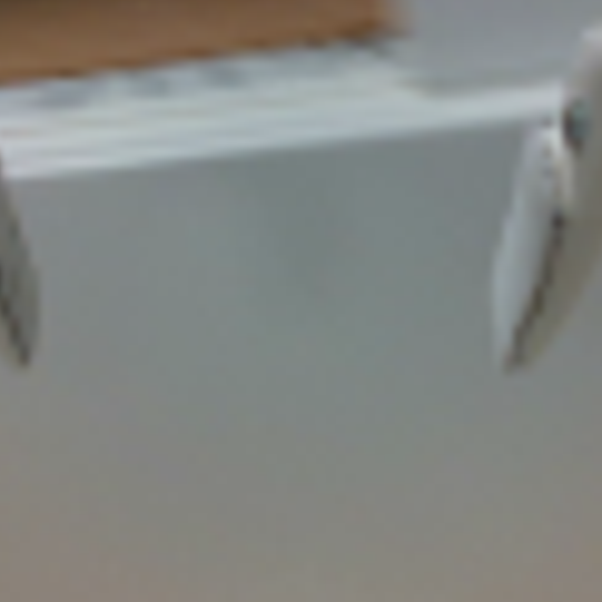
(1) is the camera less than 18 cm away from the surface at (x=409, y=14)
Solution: no
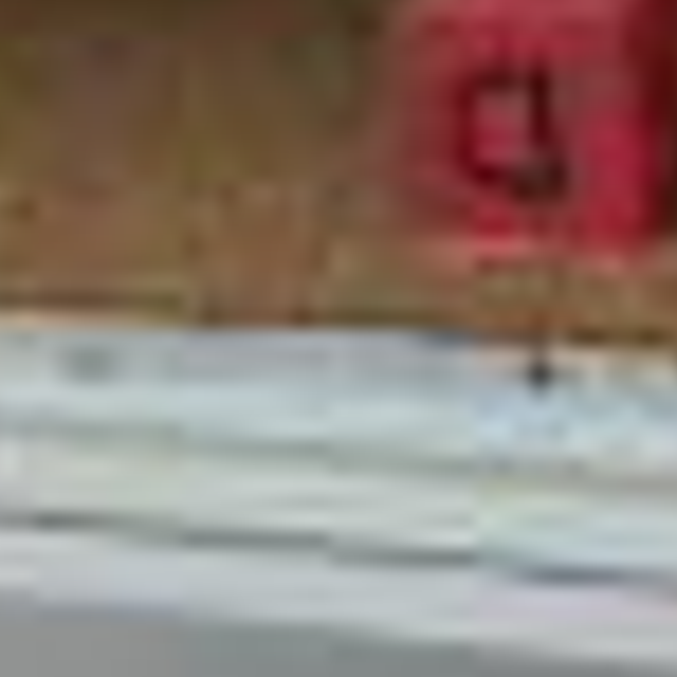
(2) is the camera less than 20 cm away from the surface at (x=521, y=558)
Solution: no
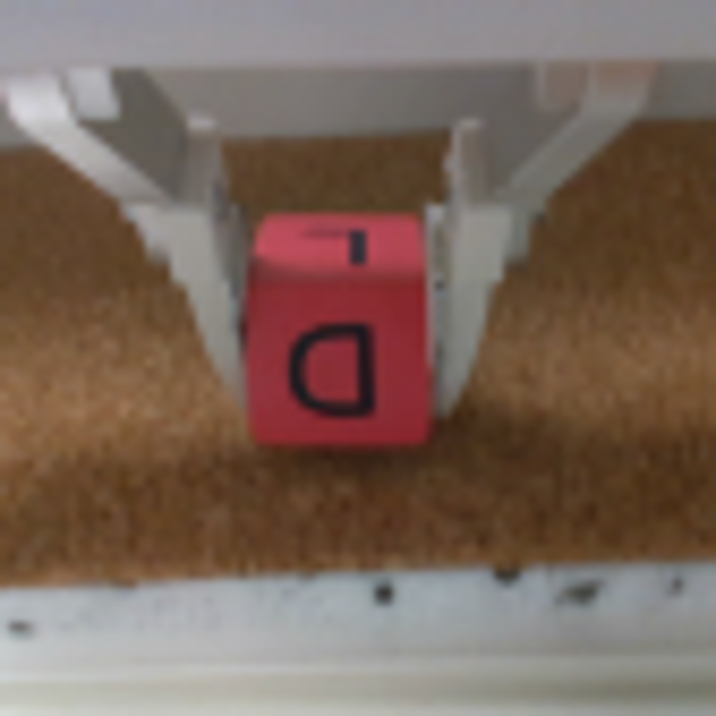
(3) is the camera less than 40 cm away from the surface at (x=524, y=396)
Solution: yes
